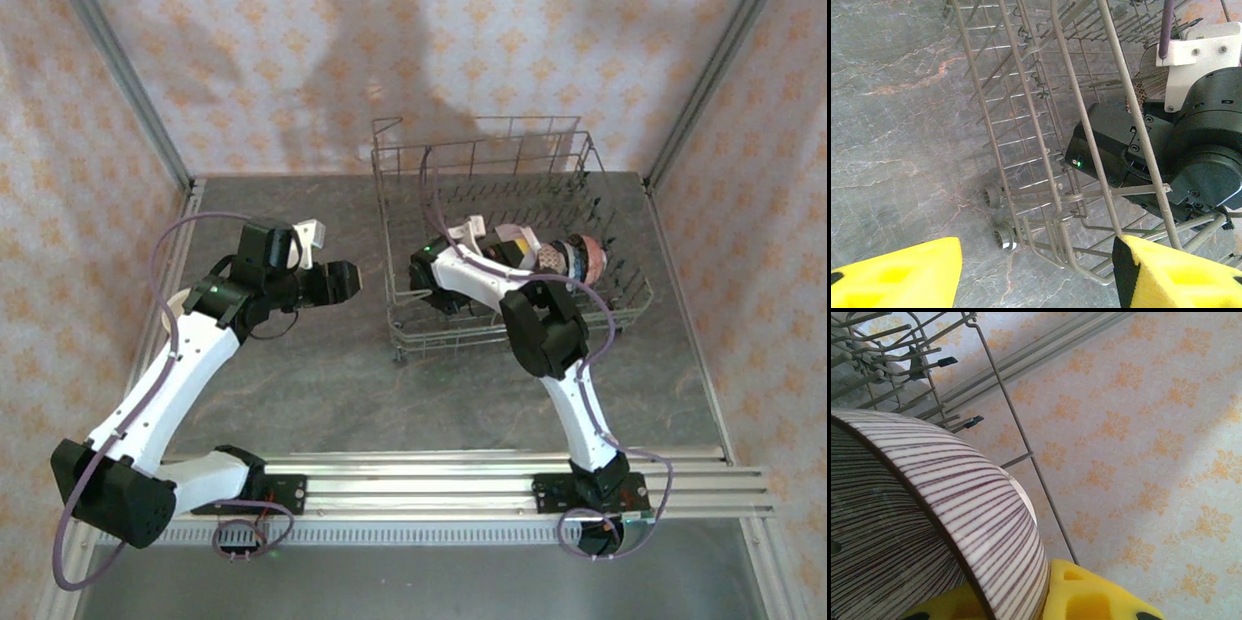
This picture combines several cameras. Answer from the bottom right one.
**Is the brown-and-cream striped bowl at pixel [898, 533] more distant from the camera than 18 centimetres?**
no

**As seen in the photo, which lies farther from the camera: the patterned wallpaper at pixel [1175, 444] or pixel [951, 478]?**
the patterned wallpaper at pixel [1175, 444]

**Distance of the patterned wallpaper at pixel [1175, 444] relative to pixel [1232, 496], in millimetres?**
116 millimetres

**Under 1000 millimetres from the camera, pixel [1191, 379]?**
yes

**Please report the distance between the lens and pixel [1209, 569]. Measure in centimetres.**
44.9 centimetres

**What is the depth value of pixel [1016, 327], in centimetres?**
51.8 centimetres

